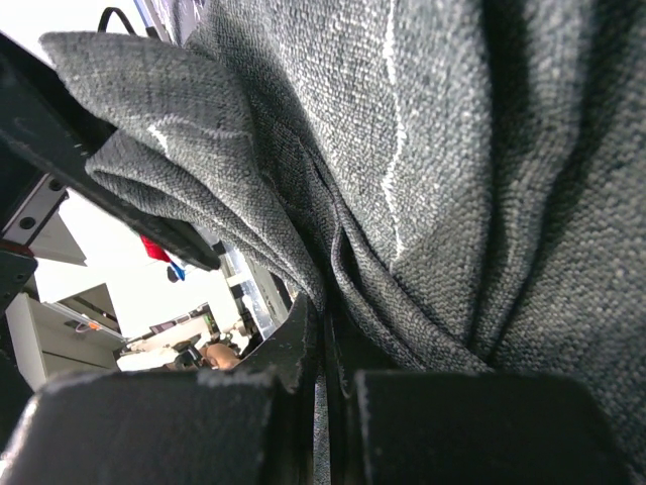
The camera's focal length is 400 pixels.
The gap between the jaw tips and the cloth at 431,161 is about 97 millimeters.
